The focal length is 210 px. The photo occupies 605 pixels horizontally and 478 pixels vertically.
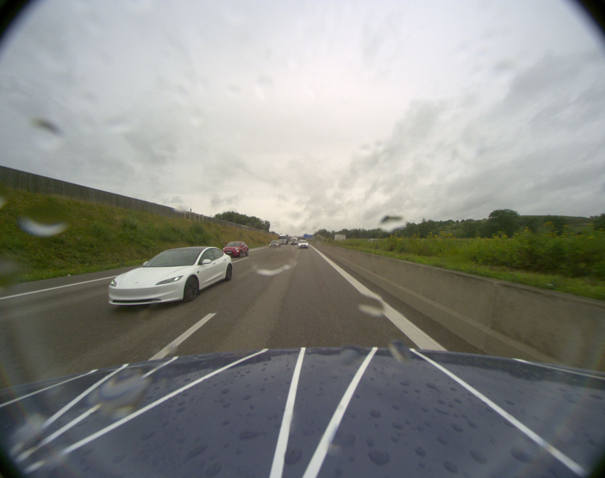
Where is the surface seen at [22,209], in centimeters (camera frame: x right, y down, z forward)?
(-2203, -248, 1665)

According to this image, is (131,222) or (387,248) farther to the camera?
(131,222)

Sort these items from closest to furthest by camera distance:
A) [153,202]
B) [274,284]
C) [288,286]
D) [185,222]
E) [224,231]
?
[288,286]
[274,284]
[153,202]
[185,222]
[224,231]

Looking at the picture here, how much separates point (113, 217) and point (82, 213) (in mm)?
3811

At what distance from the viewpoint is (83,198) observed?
24313mm

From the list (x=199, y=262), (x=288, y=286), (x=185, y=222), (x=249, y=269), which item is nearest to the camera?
(x=199, y=262)

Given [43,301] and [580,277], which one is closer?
[580,277]

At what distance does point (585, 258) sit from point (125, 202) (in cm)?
4029

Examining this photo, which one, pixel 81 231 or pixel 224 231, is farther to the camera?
pixel 224 231

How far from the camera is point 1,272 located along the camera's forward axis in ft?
37.0

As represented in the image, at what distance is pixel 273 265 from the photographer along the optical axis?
45.1ft

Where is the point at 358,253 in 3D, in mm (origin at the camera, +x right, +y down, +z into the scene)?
(2662, 590, 10339)

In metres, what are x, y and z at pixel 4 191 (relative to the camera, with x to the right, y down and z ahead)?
(-23.75, -3.92, 16.87)

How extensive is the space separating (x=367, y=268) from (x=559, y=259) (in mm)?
5064

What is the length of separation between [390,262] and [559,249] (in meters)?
3.56

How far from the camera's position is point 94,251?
675 inches

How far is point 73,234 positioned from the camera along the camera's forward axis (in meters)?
17.6

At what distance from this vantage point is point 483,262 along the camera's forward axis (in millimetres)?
5119

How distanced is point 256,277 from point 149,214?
31.3 meters

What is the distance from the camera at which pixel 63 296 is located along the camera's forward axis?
7150mm

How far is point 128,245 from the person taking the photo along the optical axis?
21379 mm

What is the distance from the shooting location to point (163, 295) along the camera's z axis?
5.02 meters

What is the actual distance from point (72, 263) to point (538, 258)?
76.0ft
